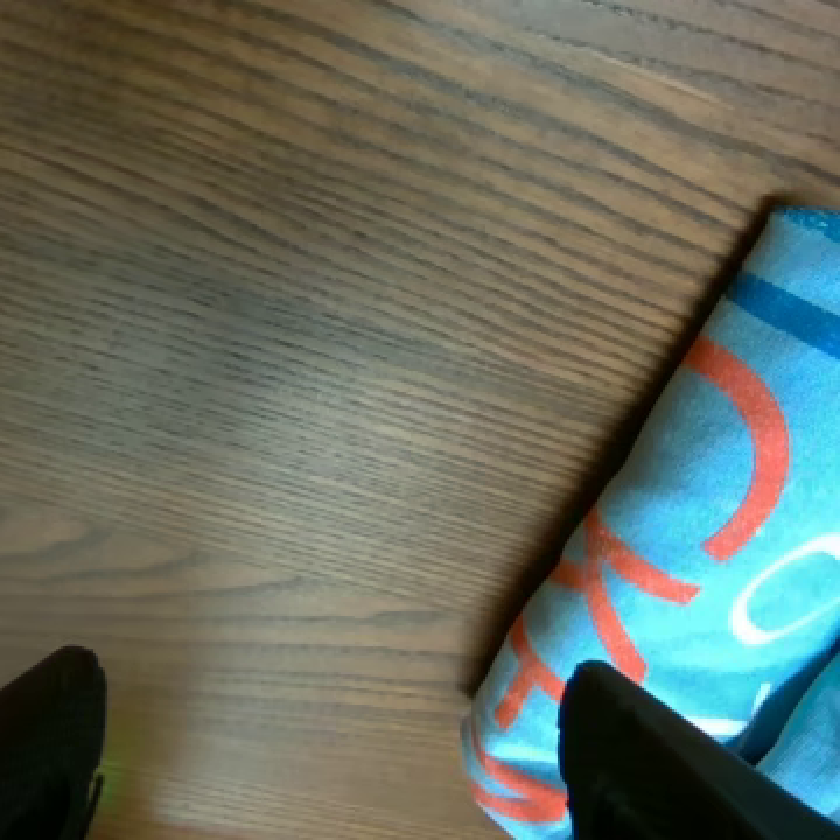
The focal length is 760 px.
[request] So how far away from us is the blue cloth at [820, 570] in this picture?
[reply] The scene depth at the blue cloth at [820, 570] is 18.5 cm.
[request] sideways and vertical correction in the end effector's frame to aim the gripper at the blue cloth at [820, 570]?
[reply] The in-plane displacement from the gripper axis to the blue cloth at [820, 570] amounts to 12.0 cm right and 4.2 cm down.
